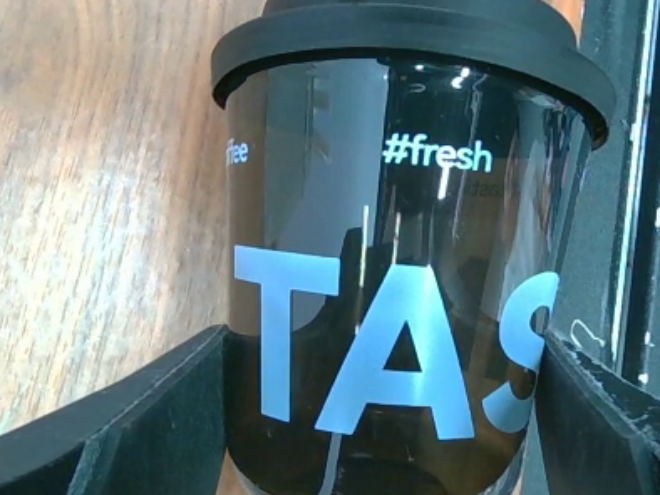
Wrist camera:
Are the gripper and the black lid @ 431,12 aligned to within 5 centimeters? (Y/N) N.
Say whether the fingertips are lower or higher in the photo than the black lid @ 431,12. Lower.
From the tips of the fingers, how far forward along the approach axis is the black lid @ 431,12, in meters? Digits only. 0.016
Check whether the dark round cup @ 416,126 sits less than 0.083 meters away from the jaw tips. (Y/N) Y.
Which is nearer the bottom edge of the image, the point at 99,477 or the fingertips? The point at 99,477.
